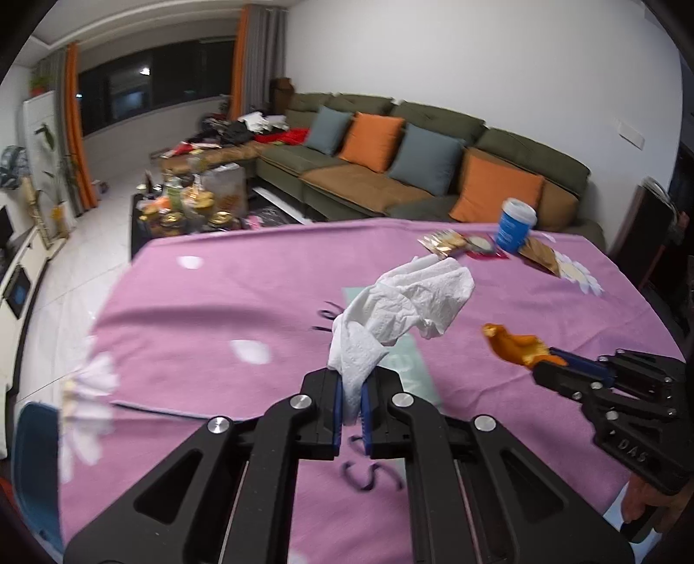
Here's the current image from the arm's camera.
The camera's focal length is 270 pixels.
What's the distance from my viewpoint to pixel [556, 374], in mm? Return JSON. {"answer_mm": 121}
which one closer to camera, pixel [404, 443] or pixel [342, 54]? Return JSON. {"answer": "pixel [404, 443]"}
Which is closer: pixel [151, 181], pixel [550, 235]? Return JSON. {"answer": "pixel [550, 235]"}
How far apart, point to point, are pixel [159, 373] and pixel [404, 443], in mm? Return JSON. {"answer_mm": 205}
